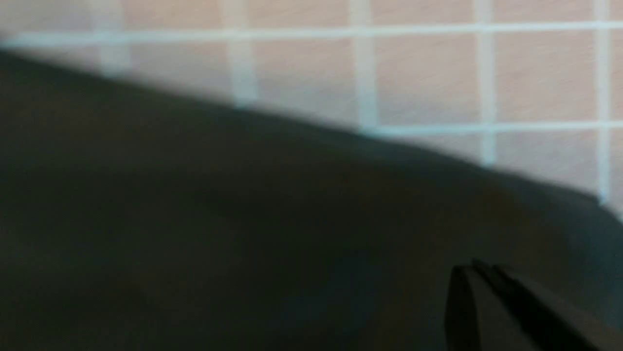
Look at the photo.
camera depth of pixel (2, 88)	0.169 m
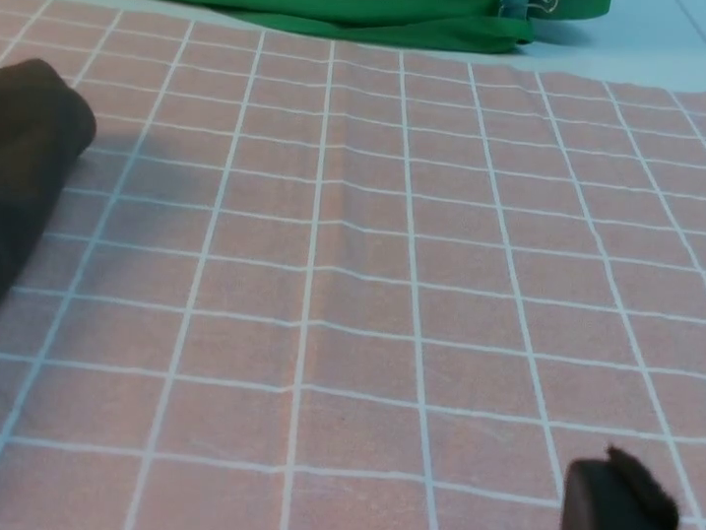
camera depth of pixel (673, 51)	0.717 m
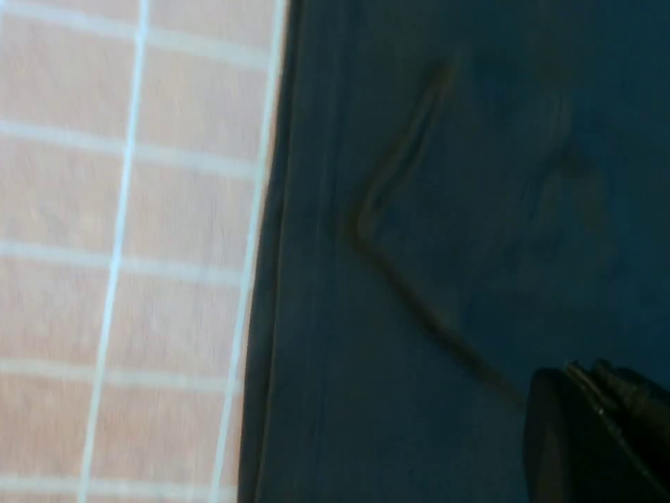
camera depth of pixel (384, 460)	0.260 m
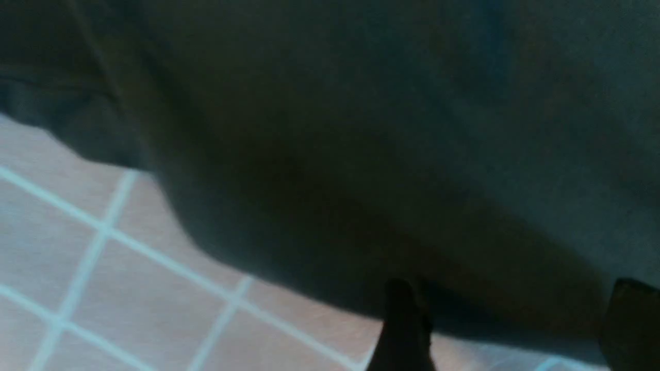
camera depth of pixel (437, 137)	0.126 m
